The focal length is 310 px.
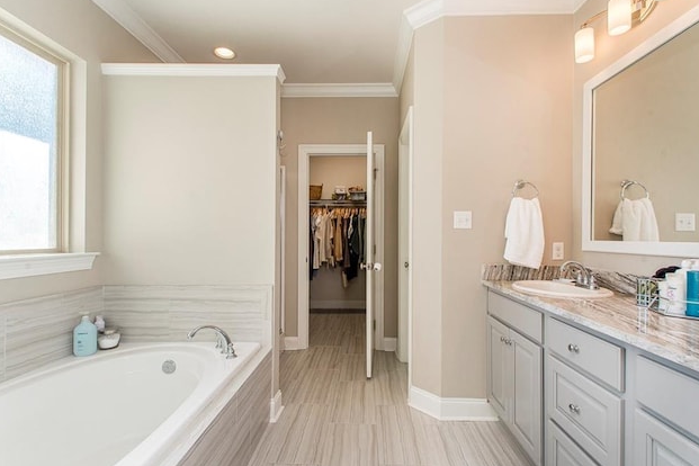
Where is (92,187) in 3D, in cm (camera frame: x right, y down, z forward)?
(-161, -29, 196)

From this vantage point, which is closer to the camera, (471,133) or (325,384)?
(471,133)

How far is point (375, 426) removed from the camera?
195 centimetres

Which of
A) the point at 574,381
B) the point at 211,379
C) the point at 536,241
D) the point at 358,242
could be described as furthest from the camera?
the point at 358,242

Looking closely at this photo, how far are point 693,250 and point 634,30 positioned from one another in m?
1.14

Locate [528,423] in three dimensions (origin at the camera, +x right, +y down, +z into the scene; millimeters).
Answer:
(855, 911, 1500)

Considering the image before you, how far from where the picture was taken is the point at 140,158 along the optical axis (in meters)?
2.05

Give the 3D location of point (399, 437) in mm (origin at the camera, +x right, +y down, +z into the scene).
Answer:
(291, 1198, 1840)

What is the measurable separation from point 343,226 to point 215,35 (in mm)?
2801

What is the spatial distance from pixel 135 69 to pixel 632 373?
2.89 m

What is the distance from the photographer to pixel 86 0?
186cm

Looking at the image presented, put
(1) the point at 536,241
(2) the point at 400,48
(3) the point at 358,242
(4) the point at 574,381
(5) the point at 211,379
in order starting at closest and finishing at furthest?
(4) the point at 574,381
(5) the point at 211,379
(1) the point at 536,241
(2) the point at 400,48
(3) the point at 358,242

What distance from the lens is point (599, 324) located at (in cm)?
105

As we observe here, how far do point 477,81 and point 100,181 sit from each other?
2523mm

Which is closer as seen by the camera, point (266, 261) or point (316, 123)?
point (266, 261)

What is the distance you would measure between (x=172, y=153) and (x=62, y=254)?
84 cm

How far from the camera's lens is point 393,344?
3.19m

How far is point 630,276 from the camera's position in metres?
1.57

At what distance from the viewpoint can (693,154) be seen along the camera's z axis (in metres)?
1.32

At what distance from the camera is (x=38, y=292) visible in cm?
161

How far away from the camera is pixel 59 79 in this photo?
183 cm

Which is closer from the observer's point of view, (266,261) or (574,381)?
(574,381)

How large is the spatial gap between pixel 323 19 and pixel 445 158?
129cm
